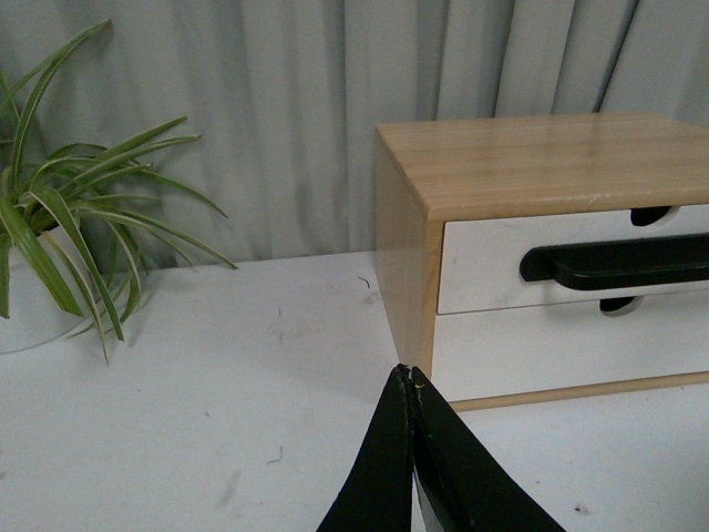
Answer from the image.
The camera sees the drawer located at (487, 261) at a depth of 0.322 meters.
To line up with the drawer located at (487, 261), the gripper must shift right.
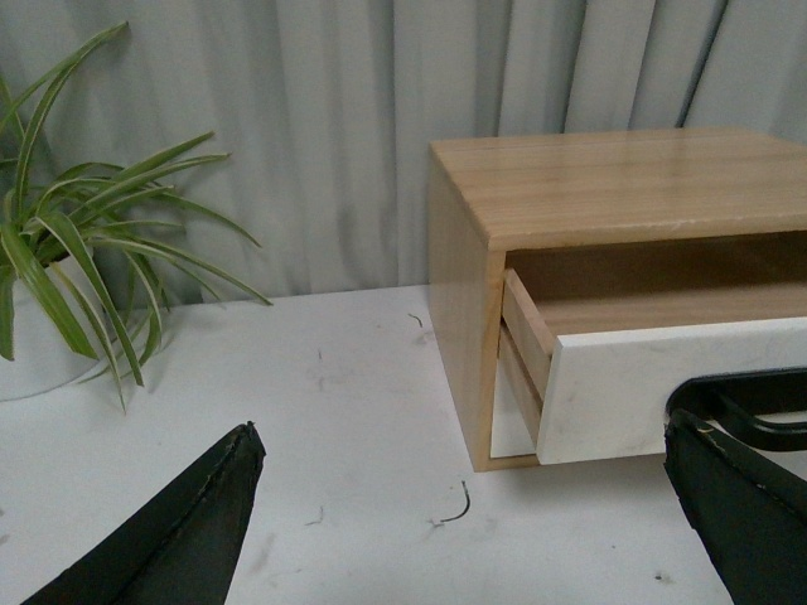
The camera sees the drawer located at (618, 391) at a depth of 0.239 meters.
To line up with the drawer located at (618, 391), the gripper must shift right.
